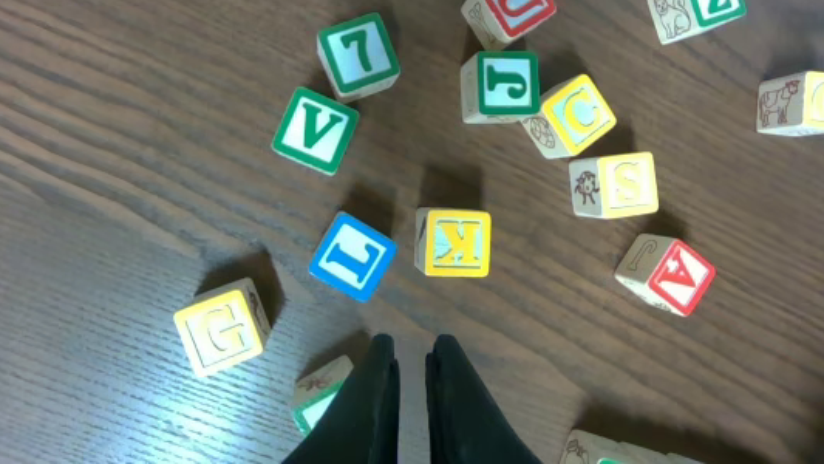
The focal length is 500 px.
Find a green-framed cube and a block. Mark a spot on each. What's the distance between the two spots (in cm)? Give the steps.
Green-framed cube: pixel (359, 59), depth ≈ 22.3 cm
Block: pixel (509, 5), depth ≈ 23.4 cm
Offset in the image plane ≈ 7.4 cm
Depth offset = 23.4 - 22.3 = 1.1 cm
Distance = √(offset in the image plane² + depth offset²) = √(7.4² + 1.1²) = 7.5 cm
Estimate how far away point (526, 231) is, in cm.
26.6
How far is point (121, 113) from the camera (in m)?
0.235
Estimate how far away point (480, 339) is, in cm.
26.2
